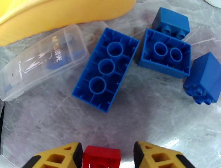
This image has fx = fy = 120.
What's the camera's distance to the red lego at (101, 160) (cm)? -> Its depth is about 8.1 centimeters.
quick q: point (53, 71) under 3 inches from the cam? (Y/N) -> N
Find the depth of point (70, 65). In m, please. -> I'd say 0.108 meters.
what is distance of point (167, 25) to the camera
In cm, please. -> Roughly 9.1 centimeters.
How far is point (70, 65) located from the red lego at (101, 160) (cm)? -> approx 8.5 centimeters
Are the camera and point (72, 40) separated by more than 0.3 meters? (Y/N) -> N
